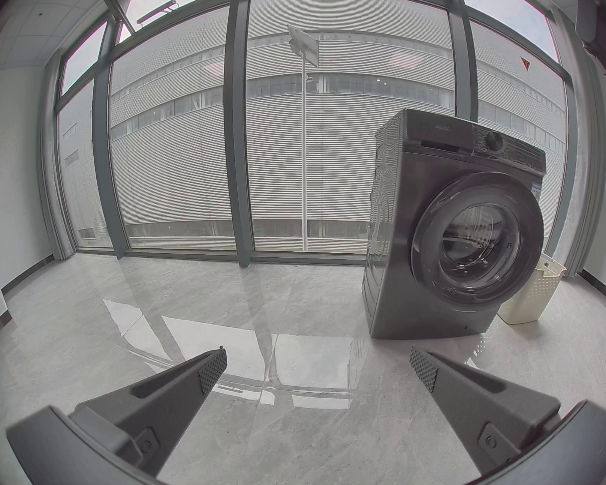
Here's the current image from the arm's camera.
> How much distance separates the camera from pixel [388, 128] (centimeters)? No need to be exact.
58 centimeters
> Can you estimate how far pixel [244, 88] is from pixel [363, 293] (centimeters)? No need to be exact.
148 centimeters
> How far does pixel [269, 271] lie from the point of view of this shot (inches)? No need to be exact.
52 inches
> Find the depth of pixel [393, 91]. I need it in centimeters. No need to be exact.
98 centimeters
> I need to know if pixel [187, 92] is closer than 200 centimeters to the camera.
yep
